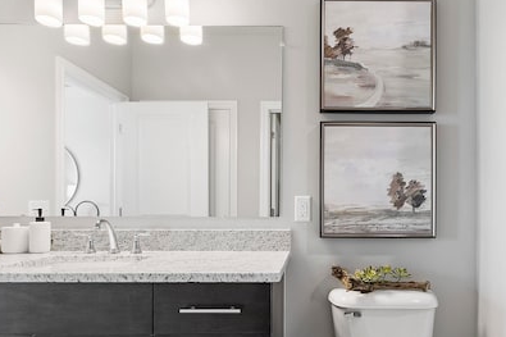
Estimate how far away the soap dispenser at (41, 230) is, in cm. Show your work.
Opposite edges: (39, 208), (39, 253)
Actual span: about 19.5 cm
Apparent span = 253 - 208 = 45 px
Focal length: about 490 px
Distance from the camera = focal length * actual span / apparent span = 490 * 19.5 / 45 = 212.3 cm
